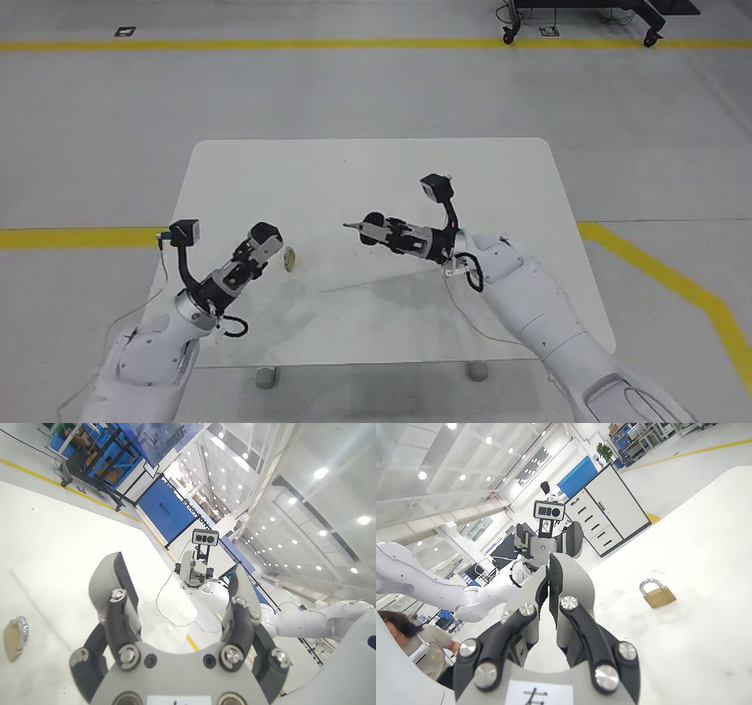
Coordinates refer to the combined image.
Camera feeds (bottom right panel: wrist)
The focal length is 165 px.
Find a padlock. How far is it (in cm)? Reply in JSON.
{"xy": [657, 593], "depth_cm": 28.1}
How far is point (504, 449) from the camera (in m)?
5.018
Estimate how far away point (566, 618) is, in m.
0.083
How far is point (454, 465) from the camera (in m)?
4.016
